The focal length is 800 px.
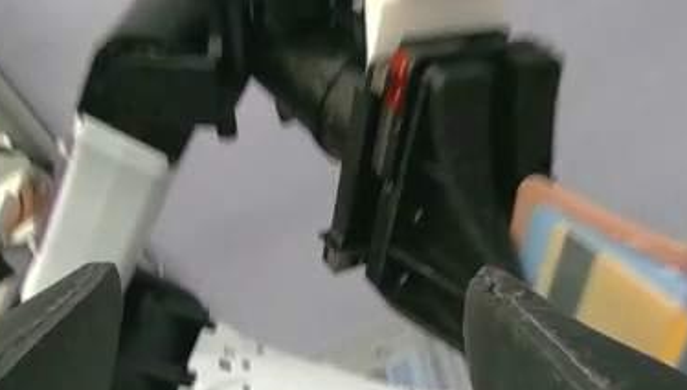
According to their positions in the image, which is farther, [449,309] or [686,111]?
[686,111]

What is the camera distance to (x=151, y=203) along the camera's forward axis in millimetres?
413

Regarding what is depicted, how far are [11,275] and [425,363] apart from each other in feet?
1.351

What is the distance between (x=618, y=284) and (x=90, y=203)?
286 millimetres

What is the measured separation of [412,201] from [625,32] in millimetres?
526

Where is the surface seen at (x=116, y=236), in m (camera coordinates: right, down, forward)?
(-0.125, 0.023, 0.431)

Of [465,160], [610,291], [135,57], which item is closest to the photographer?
[610,291]

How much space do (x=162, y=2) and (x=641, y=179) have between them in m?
0.605

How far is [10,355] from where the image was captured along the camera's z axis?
3.73 inches

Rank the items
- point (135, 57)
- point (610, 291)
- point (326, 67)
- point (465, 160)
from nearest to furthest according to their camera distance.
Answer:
1. point (610, 291)
2. point (465, 160)
3. point (326, 67)
4. point (135, 57)

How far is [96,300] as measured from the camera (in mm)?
131

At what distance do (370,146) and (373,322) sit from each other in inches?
24.34

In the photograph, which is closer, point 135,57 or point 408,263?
point 408,263

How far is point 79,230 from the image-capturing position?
430 millimetres

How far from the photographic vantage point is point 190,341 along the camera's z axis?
1.761ft

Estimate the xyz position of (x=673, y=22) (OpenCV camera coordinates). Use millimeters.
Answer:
(298, -156, 732)

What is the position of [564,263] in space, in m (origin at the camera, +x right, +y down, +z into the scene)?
(0.066, 0.021, 0.244)

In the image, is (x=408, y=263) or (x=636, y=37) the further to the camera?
(x=636, y=37)

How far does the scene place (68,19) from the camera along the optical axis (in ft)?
2.138

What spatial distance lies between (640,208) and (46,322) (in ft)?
2.659

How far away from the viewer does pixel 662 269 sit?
0.214 metres

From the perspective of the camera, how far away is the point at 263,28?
1.134 feet

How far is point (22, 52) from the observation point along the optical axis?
66.2 centimetres
